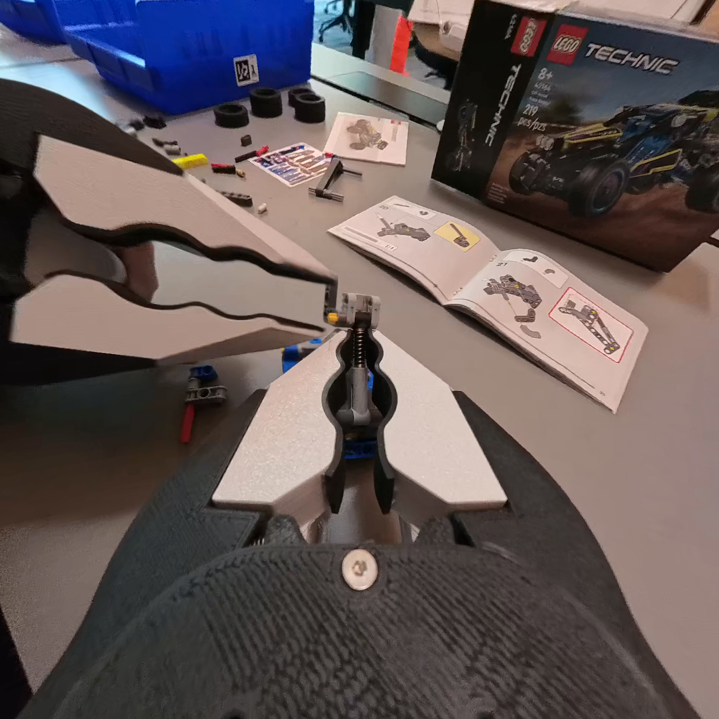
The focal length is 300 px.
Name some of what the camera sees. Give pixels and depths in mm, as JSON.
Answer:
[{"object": "grey shock absorber", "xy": [358, 373], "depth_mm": 138}, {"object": "light grey connector", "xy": [360, 303], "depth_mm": 137}, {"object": "open instruction booklet", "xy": [486, 280], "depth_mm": 247}, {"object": "yellow axle", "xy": [331, 318], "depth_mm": 137}, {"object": "small dark grey beam", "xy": [330, 296], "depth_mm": 140}, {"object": "blue bin", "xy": [194, 50], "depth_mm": 377}]

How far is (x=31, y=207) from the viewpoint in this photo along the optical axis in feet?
0.34

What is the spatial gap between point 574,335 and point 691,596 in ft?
0.51

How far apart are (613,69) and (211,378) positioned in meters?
0.36

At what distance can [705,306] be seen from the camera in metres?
0.27

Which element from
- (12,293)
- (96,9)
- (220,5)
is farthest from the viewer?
(96,9)

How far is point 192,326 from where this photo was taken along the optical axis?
4.35 inches

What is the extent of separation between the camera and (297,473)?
0.07 metres

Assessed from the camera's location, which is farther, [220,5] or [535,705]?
[220,5]

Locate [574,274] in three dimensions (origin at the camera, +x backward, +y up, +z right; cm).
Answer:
(-27.9, 7.9, 19.9)

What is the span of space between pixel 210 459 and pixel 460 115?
374mm

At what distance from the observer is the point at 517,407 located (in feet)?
0.64

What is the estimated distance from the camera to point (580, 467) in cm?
17.6

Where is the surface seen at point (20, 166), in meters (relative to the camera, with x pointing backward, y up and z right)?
(-0.095, 0.060, -0.106)

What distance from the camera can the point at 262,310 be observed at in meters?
0.23

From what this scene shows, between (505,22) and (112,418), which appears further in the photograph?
(505,22)

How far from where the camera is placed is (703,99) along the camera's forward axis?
0.689 ft

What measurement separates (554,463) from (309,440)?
0.17 metres
